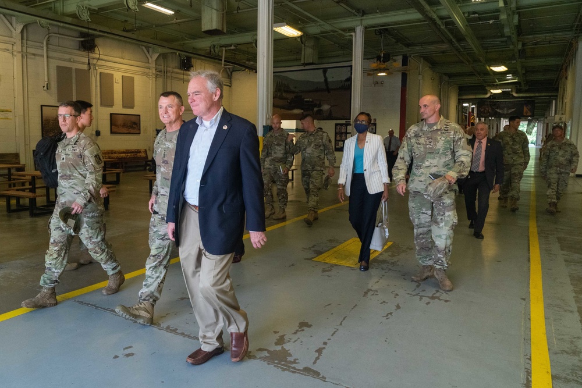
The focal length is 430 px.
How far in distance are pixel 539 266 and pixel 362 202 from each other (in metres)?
2.28

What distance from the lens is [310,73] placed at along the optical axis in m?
21.2

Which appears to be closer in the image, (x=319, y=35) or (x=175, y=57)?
(x=319, y=35)

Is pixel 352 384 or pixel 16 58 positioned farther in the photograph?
pixel 16 58

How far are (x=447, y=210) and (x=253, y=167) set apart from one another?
2352 millimetres

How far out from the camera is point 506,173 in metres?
9.27

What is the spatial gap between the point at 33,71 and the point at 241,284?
13397 millimetres

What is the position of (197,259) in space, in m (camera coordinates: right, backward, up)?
(-0.59, -2.76, -0.42)

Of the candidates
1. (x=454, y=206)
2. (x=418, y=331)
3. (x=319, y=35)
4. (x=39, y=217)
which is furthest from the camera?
(x=319, y=35)

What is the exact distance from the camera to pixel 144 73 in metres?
18.0

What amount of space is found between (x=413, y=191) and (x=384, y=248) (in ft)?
5.56

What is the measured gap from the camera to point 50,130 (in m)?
14.7

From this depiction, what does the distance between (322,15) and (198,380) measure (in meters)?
14.4

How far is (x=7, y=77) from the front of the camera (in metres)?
13.3

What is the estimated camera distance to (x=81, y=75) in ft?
50.7

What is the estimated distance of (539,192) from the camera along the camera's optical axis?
12.2 metres

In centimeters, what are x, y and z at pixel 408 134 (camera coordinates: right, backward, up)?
(120, -444, 61)

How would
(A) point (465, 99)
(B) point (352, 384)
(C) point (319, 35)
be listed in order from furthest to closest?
(A) point (465, 99) → (C) point (319, 35) → (B) point (352, 384)

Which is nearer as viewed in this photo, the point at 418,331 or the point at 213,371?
the point at 213,371

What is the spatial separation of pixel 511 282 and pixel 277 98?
19012 millimetres

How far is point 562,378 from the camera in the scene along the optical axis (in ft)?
8.77

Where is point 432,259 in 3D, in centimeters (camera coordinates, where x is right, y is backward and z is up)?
(142, -436, -65)

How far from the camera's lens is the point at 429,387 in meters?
2.54
